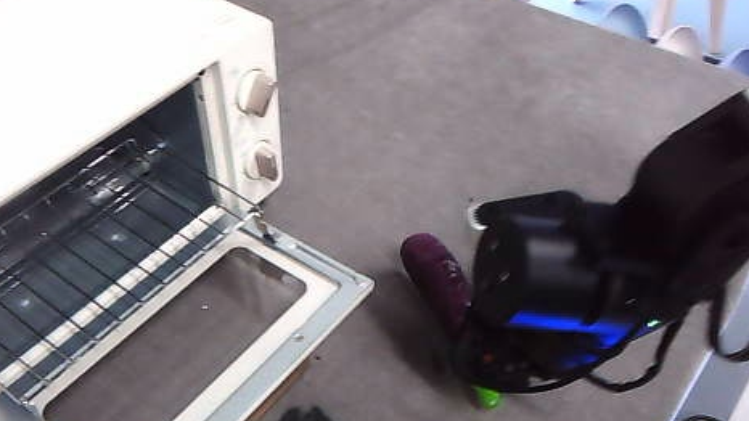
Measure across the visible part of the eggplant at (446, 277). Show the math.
True size: about 3.9 cm
Endpoints: (422, 294), (461, 268)
Size in pixels = sqrt((461 - 422)^2 + (294 - 268)^2) = 47 px
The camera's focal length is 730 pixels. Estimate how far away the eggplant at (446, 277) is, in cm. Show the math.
Distance from the camera = focal length * true size / size in pixels = 730 * 3.9 / 47 = 60.6 cm
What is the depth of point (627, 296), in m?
0.404
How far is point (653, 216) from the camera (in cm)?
38.9
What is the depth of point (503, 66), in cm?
87.8
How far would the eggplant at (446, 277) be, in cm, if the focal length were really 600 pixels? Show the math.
Distance from the camera = focal length * true size / size in pixels = 600 * 3.9 / 47 = 49.8 cm
